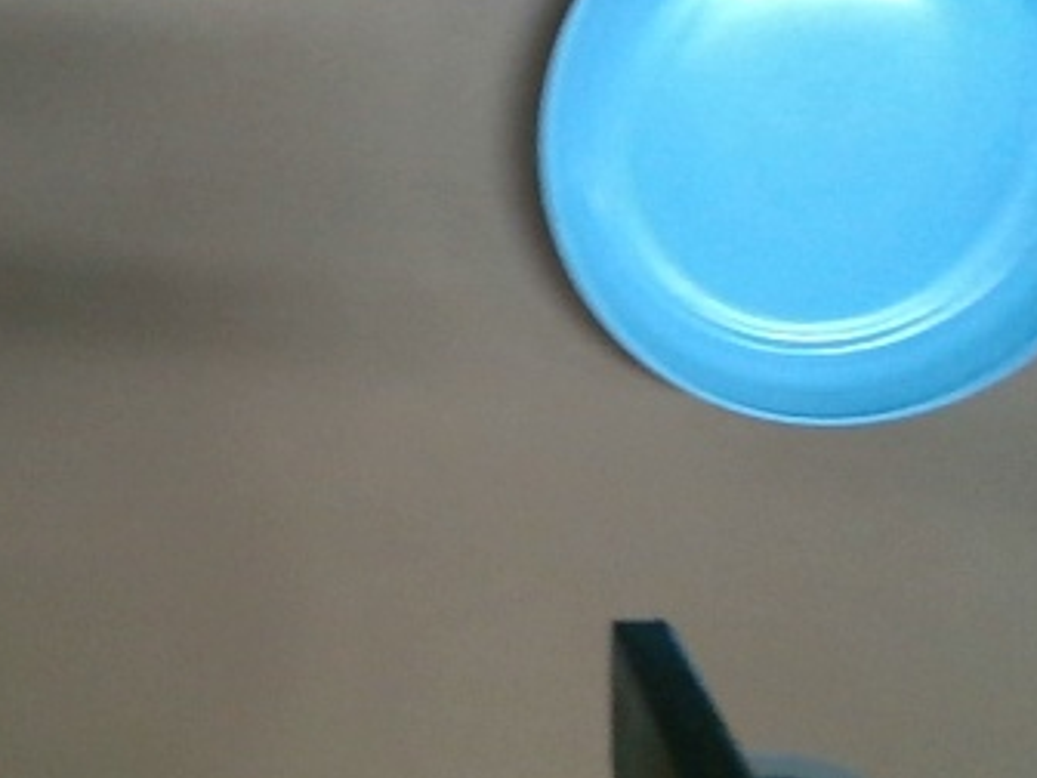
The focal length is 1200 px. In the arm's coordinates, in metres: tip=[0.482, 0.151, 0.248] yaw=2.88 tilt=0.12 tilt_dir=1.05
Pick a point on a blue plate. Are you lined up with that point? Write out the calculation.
Blue plate: pixel (862, 97)
Where the gripper would land: (349, 215)
Gap right in the picture ≈ 0.169 m
Gap up in the picture ≈ 0.040 m
Picture right, in the arm's axes = (cos(yaw), sin(yaw)) = (cos(2.88), sin(2.88)) = (-0.966, 0.259)
Picture up, in the arm's axes = (-sin(yaw), cos(yaw)) = (-0.259, -0.966)
Move = gap right × picture right + gap up × picture up = 0.169 × (-0.966, 0.259) + 0.040 × (-0.259, -0.966) = (-0.174, 0.005) m
New position = tip + move = (0.482, 0.151) + (-0.174, 0.005) = (0.308, 0.156) m
Distance to move = √((-0.174)² + 0.005²) = 0.174 m
Lined up (within 0.02 m)? 0.174 ≥ 0.02, so no
